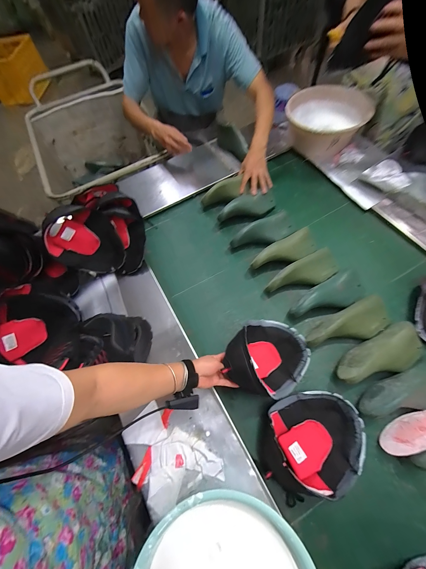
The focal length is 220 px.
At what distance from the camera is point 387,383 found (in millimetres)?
528

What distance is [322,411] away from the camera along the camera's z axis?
21.21 inches

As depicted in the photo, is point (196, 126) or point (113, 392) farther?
point (196, 126)

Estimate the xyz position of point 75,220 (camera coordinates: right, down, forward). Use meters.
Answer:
(-0.401, -0.185, 0.642)

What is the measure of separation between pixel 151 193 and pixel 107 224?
27.3cm

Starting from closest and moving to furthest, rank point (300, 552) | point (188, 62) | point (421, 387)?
point (300, 552) → point (421, 387) → point (188, 62)

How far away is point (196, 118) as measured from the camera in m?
1.080

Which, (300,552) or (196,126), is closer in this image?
(300,552)

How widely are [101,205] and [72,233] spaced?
0.120 meters

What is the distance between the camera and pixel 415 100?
0.800 meters

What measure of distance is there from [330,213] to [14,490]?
3.471 feet

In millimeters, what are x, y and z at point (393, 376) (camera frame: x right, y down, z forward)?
(452, 229, 549)

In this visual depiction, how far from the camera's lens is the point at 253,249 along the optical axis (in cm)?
77.3

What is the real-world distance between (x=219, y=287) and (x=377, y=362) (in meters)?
0.448

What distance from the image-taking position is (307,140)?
87.4cm

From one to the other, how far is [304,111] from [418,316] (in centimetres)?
91.1

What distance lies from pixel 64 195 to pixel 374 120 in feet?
4.180

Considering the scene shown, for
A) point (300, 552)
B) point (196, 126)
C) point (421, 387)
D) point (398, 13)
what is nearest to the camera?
point (300, 552)

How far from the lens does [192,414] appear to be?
547 mm

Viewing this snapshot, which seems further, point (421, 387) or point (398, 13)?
point (398, 13)

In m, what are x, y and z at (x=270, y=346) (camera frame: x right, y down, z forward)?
(0.155, 0.166, 0.591)

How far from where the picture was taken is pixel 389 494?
47.8 centimetres

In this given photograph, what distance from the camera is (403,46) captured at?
60.9cm
